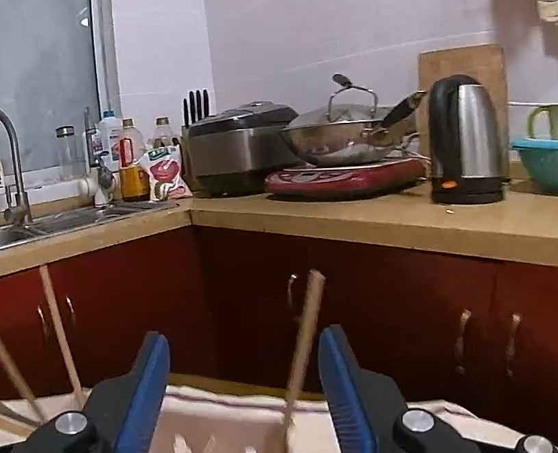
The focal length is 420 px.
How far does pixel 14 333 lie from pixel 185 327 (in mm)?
436

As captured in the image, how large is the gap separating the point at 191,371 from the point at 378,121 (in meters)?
0.768

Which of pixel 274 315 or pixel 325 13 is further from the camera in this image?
pixel 325 13

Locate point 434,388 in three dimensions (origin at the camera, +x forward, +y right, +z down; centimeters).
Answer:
(62.9, 26.1, 26.5)

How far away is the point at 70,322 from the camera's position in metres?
0.802

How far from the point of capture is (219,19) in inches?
63.73

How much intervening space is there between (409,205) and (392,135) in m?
0.243

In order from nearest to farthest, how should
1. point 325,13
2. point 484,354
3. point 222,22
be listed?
point 484,354
point 325,13
point 222,22

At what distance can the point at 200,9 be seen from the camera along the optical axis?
5.422ft

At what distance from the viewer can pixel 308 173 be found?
0.936 metres

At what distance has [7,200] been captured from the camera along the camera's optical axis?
1.054 m

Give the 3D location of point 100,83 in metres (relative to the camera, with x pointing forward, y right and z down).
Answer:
(1.494, -0.696, -0.574)

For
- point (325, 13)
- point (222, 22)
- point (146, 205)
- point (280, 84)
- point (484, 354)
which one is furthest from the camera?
point (222, 22)

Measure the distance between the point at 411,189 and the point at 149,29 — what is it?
120.9cm

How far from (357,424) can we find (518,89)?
1.099 m

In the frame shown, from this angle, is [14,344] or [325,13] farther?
[325,13]

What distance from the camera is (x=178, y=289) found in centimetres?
100.6

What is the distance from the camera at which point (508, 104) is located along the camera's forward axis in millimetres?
928

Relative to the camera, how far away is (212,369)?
3.606 ft

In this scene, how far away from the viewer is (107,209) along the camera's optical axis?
3.803 feet

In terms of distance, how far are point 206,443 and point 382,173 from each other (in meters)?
0.712

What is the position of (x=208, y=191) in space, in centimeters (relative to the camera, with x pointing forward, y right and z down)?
(117.5, -19.8, -10.0)
